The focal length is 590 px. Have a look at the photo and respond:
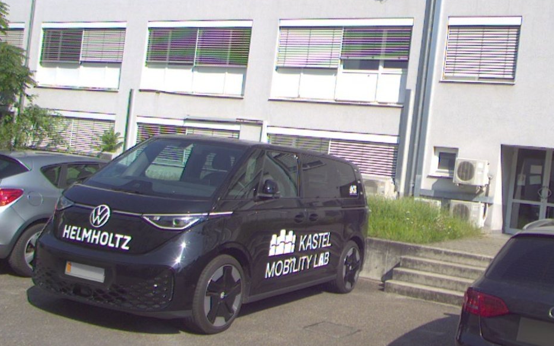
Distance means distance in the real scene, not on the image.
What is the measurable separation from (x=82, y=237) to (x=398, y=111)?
11093 millimetres

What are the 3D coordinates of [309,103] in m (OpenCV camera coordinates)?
(0.98, -1.90, 16.90)

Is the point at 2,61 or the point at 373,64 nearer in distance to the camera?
the point at 373,64

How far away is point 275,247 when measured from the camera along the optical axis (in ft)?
21.1

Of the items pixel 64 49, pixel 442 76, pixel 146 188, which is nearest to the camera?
pixel 146 188

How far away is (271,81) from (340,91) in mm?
2244

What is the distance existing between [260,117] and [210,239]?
1258 cm

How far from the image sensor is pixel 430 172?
14719mm

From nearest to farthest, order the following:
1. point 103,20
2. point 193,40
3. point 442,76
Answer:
1. point 442,76
2. point 193,40
3. point 103,20

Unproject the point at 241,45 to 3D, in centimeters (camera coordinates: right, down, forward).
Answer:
(-126, -467, 2303)

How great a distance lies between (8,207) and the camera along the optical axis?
725cm

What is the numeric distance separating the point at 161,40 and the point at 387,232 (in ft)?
42.6

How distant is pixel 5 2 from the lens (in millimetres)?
24882

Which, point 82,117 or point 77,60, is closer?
point 82,117

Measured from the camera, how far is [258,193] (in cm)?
617

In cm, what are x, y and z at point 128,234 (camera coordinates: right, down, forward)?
(-128, 53, 546)

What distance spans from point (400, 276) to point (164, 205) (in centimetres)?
451

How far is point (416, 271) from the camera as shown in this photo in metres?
8.67

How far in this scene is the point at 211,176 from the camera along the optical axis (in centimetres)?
792

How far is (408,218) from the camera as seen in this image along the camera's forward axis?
33.8 ft

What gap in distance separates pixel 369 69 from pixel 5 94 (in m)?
14.9

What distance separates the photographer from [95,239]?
5.63 m
